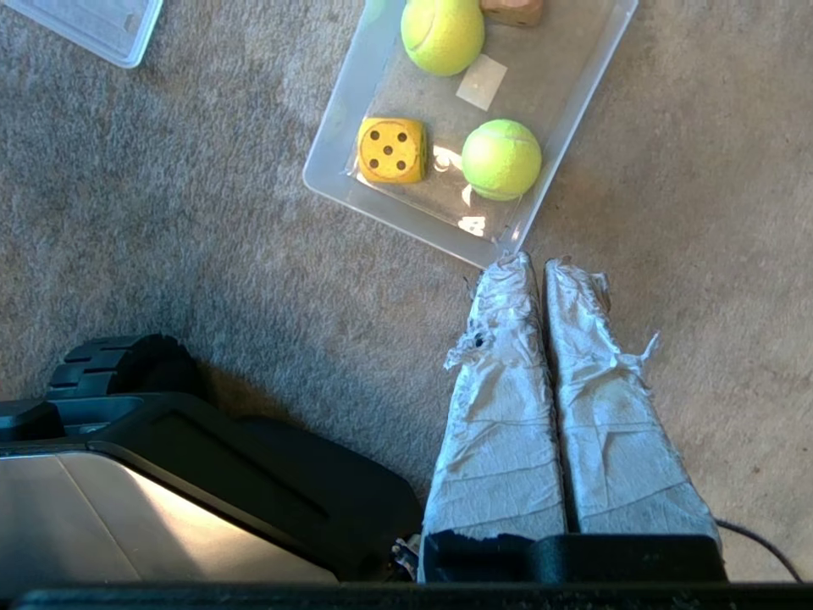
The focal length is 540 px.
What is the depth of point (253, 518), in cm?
31.2
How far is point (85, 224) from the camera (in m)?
0.50
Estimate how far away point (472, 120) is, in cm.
47.5
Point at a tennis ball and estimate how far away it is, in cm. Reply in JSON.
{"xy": [445, 28], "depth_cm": 40.0}
